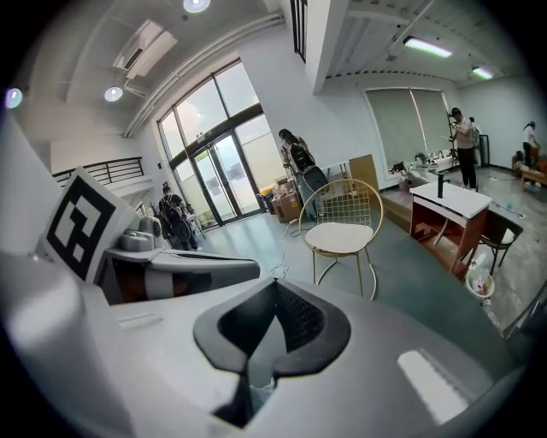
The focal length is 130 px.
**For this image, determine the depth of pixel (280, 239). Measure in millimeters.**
1933 mm.

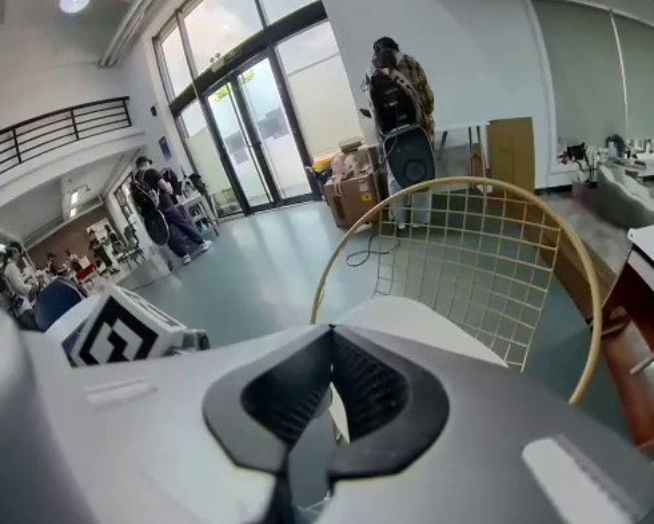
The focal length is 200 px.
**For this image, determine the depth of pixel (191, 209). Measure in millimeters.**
3045 mm.

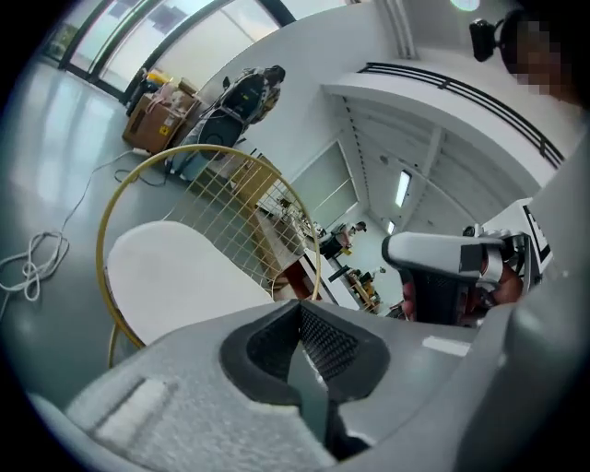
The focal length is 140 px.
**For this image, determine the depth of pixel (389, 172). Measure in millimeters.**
2765 mm.

